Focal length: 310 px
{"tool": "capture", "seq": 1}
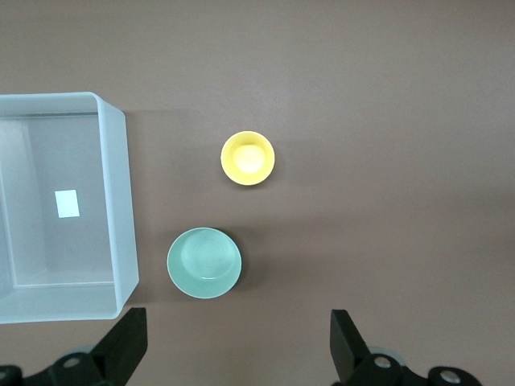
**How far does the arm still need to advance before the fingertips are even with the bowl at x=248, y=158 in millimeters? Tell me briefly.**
363 millimeters or so.

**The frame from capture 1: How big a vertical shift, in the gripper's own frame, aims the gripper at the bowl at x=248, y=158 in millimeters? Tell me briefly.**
Roughly 93 millimeters up.

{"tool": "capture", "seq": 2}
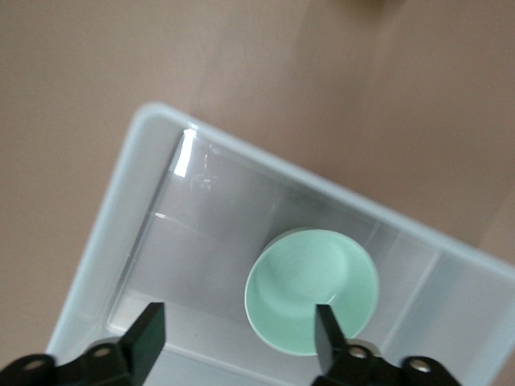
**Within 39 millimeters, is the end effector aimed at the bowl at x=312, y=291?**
Nope.

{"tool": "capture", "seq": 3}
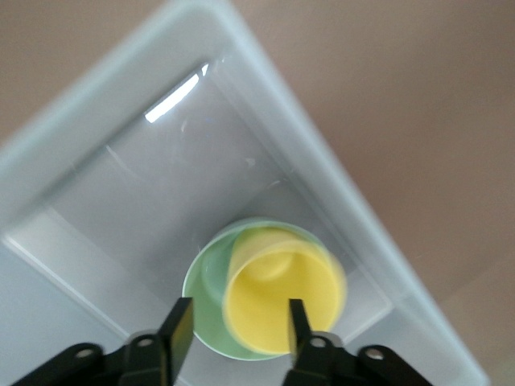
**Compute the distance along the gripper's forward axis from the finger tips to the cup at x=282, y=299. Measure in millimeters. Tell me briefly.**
69 millimeters.

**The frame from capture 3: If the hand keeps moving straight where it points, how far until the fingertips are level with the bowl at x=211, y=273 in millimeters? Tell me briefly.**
Estimated 108 millimeters.

